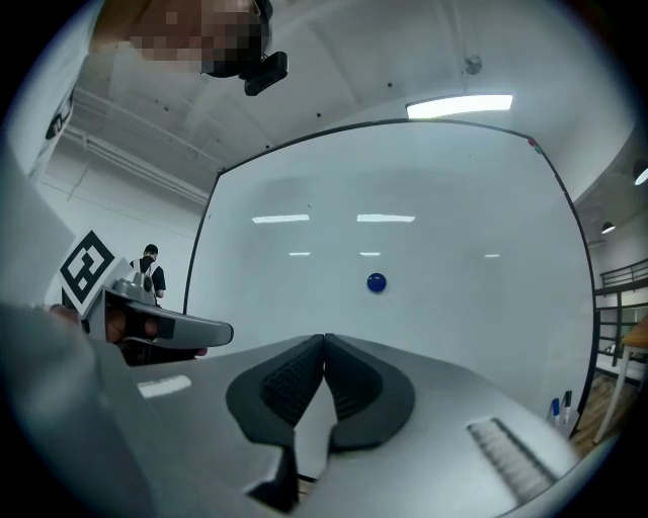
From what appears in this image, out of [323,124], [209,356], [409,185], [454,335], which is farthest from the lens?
[323,124]

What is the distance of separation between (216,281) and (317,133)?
1.631 ft

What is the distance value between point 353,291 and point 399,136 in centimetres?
37.8

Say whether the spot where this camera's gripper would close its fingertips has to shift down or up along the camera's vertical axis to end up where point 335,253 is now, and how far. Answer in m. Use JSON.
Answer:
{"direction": "up", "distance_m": 0.059}

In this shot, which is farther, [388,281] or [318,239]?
[318,239]

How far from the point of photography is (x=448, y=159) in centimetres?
24.3

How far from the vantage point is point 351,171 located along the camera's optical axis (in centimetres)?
30.3

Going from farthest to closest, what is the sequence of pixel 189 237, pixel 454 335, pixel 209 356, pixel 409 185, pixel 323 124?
pixel 189 237
pixel 323 124
pixel 209 356
pixel 409 185
pixel 454 335

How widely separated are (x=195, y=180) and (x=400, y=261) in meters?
3.797

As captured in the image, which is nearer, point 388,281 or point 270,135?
point 388,281

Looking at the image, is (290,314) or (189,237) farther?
(189,237)

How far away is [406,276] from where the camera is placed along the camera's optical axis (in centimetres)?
22.3

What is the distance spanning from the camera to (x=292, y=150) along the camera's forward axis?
0.383m

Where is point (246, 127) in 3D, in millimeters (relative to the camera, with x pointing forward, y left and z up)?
(1870, 1259, 2082)

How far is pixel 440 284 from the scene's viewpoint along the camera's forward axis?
202 mm

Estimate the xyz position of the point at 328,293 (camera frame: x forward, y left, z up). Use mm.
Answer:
(252, -7, -62)

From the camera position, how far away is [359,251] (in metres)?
0.255

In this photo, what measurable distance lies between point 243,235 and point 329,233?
220 mm

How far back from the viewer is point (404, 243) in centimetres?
23.6

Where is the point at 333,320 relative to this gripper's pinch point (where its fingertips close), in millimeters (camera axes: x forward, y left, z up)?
(132, -22, -50)

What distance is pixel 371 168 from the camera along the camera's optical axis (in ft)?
0.955

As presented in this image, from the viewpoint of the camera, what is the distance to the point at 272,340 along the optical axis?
0.260 m

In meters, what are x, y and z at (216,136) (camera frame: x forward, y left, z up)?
(1.898, 1.879, 2.097)

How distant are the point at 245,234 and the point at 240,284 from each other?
12.3 cm

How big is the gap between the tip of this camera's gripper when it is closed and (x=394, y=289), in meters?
0.164

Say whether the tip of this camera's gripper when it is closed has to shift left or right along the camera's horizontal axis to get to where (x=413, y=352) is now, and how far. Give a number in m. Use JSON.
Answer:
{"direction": "right", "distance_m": 0.141}

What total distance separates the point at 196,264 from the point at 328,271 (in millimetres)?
419
